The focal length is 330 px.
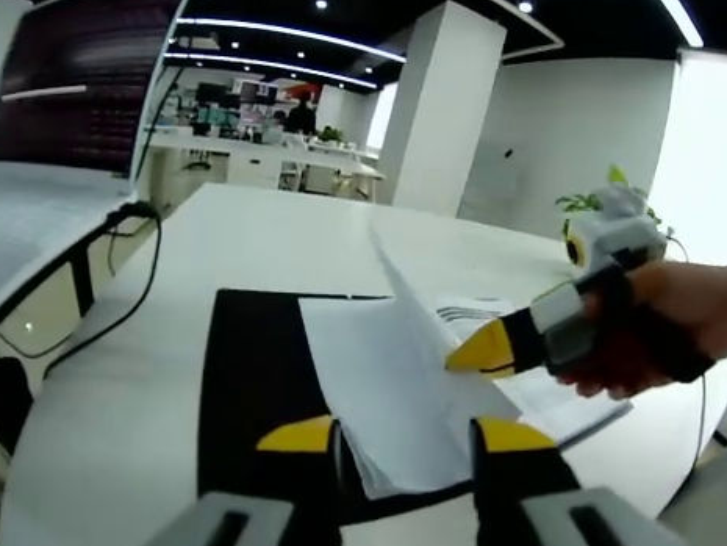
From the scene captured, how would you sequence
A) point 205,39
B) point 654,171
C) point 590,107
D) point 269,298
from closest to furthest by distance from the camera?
1. point 269,298
2. point 654,171
3. point 590,107
4. point 205,39

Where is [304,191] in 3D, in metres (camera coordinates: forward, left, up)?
(4.943, 0.937, 1.247)

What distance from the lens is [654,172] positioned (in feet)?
5.78

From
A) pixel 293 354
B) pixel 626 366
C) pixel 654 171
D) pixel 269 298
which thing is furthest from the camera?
pixel 654 171

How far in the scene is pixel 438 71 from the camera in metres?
2.53

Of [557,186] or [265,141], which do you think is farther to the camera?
[265,141]

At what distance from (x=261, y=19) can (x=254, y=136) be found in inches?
87.71

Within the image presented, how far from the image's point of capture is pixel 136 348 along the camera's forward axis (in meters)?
0.27

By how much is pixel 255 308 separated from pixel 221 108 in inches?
218.84

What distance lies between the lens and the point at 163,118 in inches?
163.68

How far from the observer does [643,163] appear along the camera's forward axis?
1.85 metres

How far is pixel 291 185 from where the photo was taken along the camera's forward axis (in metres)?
4.70

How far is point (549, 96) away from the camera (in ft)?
9.17

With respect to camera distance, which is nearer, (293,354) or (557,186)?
(293,354)

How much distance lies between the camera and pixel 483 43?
2.48m

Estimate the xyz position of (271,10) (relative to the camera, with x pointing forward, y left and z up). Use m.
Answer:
(3.623, 1.541, 3.877)

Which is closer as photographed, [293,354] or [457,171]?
[293,354]

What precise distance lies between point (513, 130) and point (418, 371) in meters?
3.78

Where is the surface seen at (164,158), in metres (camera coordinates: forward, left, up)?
(2.554, 1.900, 1.041)

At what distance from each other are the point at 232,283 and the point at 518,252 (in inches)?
35.26

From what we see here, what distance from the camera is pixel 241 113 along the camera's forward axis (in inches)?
179.08

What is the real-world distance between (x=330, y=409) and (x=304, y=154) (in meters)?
2.82

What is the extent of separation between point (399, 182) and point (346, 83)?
4742 millimetres
